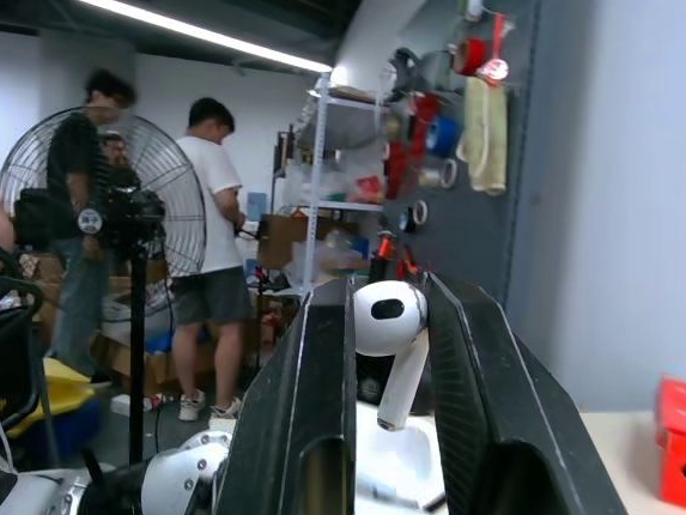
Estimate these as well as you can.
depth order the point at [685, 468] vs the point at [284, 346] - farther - the point at [685, 468]
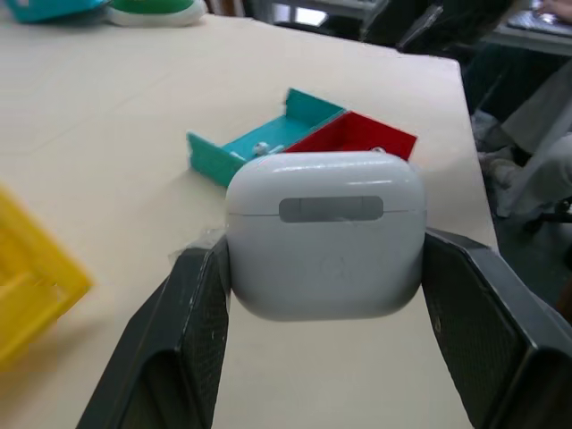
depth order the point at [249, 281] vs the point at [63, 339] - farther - the point at [63, 339]
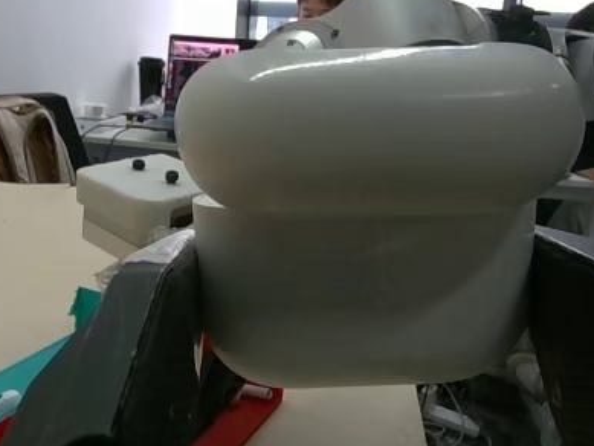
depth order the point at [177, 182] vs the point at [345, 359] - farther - the point at [177, 182]
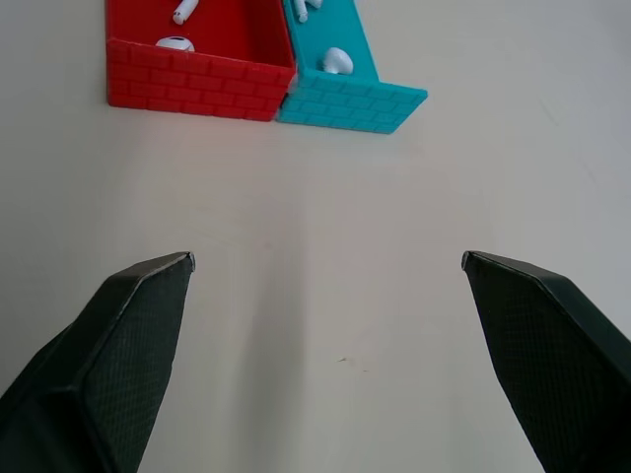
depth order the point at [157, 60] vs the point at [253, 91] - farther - the point at [253, 91]
